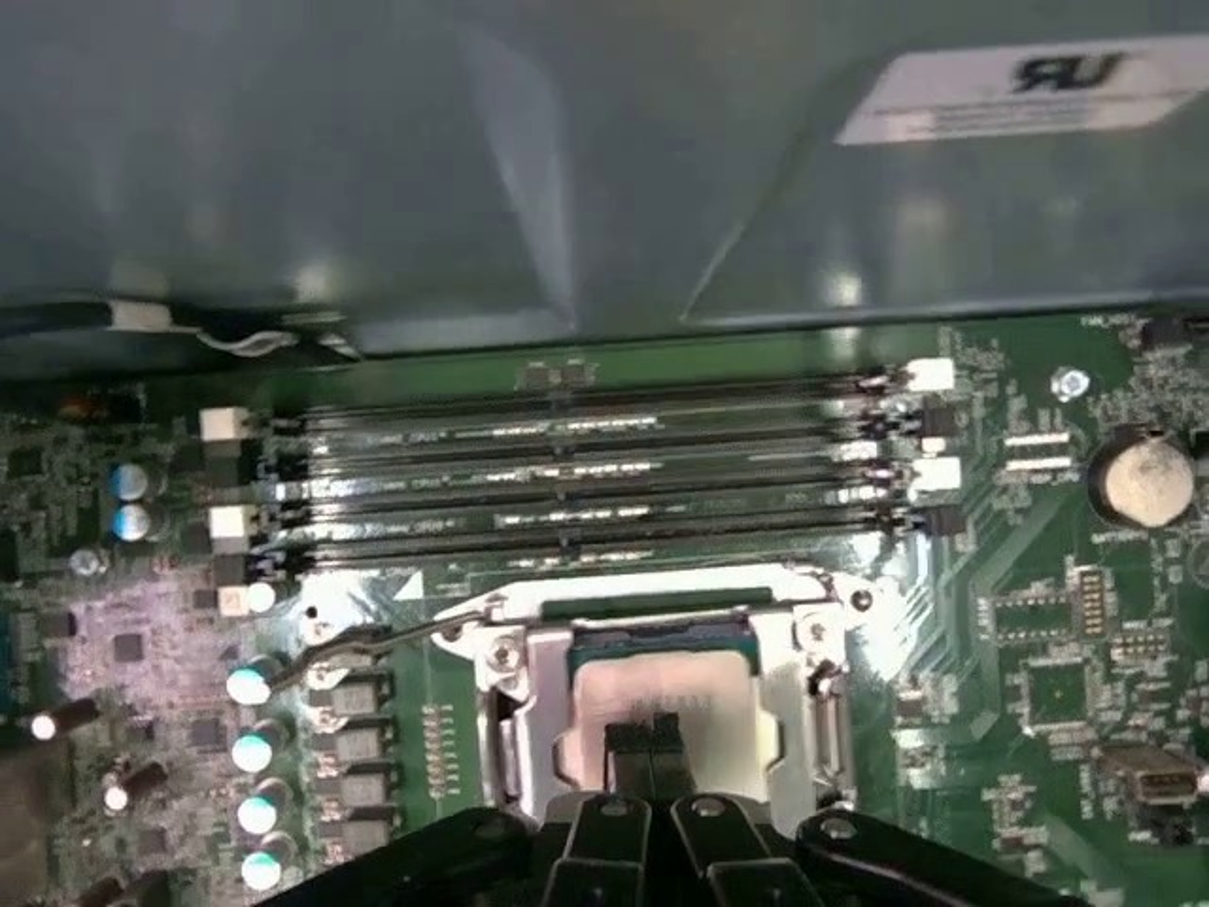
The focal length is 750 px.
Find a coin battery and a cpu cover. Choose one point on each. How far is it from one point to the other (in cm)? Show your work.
Coin battery: pixel (1145, 480), depth ≈ 16.7 cm
Cpu cover: pixel (526, 701), depth ≈ 16.6 cm
Difference in the image plane ≈ 14.8 cm
Depth difference = 16.7 - 16.6 = 0.1 cm
Total distance = √(difference in the image plane² + depth difference²) = √(14.8² + 0.1²) = 14.8 cm
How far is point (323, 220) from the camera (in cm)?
8.9
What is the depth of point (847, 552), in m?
0.17
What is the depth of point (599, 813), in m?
0.11
